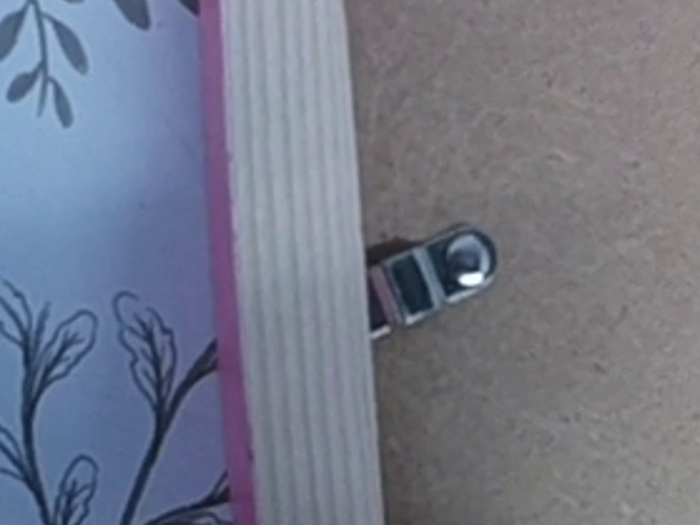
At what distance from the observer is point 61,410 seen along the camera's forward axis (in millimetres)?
100

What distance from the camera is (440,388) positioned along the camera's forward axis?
0.106 m

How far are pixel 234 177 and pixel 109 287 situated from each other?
0.074ft

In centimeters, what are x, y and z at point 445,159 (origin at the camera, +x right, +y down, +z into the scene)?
(1.2, -1.3, 11.0)

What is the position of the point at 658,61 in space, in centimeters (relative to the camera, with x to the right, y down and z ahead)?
(4.6, -3.1, 12.1)

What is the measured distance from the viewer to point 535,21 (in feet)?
0.379

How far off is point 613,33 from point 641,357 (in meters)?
0.047

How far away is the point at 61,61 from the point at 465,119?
53 mm

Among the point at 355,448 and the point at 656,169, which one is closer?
the point at 355,448

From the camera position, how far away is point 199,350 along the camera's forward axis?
0.348ft

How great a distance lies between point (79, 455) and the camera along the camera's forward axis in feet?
0.329

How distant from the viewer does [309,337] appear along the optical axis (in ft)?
0.315

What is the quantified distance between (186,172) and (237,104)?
0.015 m

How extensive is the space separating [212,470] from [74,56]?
2.20 inches

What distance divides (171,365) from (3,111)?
39 millimetres

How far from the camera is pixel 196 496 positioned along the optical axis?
10.4 centimetres

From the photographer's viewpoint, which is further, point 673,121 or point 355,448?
point 673,121

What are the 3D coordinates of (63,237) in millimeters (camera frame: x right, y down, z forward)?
(-35, -3, 102)

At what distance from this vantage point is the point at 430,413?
0.347ft

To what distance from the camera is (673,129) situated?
0.120 meters
